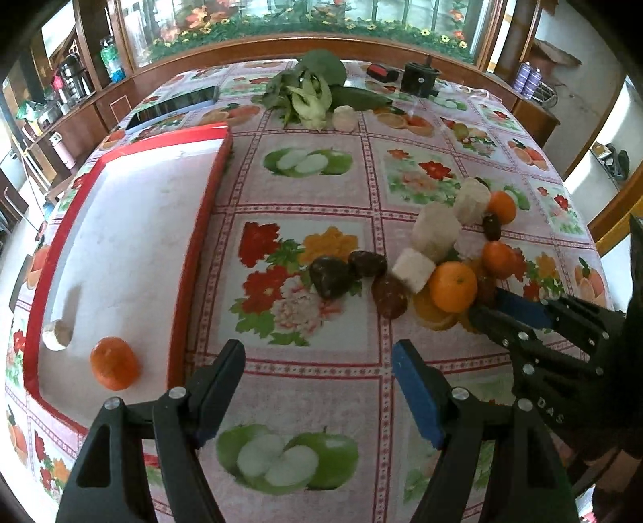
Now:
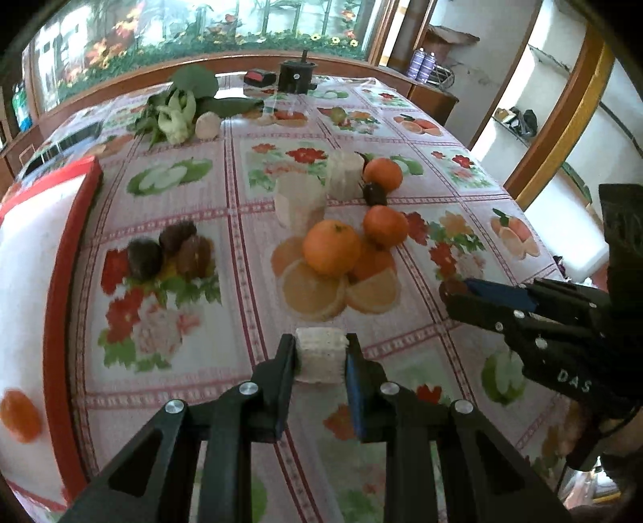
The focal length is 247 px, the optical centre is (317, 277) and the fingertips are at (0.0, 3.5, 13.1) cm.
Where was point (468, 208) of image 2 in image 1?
[560, 252]
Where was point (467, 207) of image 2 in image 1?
[559, 251]
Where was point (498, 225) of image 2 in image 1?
[580, 275]
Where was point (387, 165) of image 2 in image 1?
[505, 199]
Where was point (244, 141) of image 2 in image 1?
[379, 141]
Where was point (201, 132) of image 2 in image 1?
[339, 124]
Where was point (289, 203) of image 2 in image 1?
[433, 231]
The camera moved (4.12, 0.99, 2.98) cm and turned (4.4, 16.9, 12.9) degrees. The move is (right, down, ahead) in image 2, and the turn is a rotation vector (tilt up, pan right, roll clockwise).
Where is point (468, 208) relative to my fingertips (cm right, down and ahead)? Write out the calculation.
Same point in image 1: (560, 252)
Lens distortion: too large to triangulate
Depth ≈ 24.0 cm
Right of the camera ≈ 17.5 cm
Down from the camera ≈ -8.0 cm
Offset = (right, down, depth) - fingertips = (17.5, -8.0, 24.0) - (0.0, 3.5, 13.1) = (17.5, -11.5, 10.9) cm
Would closing now pinch that exact spot? no
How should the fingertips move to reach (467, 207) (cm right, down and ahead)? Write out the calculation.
Same point in image 1: (559, 251)
Lens distortion: too large to triangulate
Depth ≈ 24.1 cm
Right of the camera ≈ 17.5 cm
Down from the camera ≈ -8.1 cm
Offset = (right, down, depth) - fingertips = (17.5, -8.1, 24.1) - (0.0, 3.5, 13.1) = (17.5, -11.6, 11.0) cm
Would closing now pinch that exact spot? no
